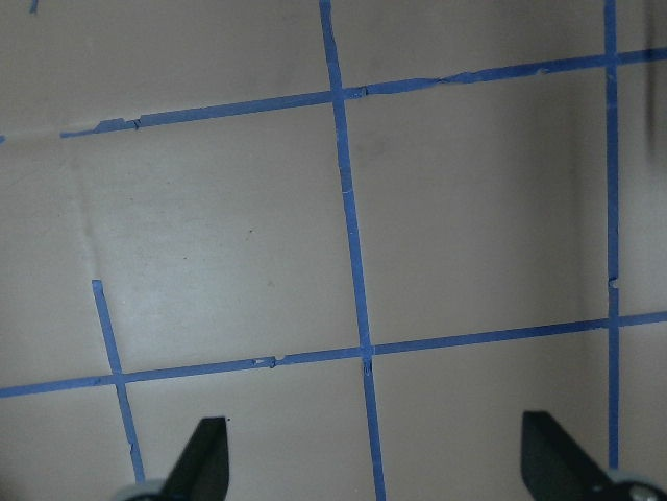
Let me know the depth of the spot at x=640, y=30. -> 413 millimeters
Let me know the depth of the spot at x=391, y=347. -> 473 millimeters
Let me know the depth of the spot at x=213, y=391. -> 484 millimeters
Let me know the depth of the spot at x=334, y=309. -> 466 millimeters
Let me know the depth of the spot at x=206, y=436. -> 132 millimeters
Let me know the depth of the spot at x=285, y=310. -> 466 millimeters
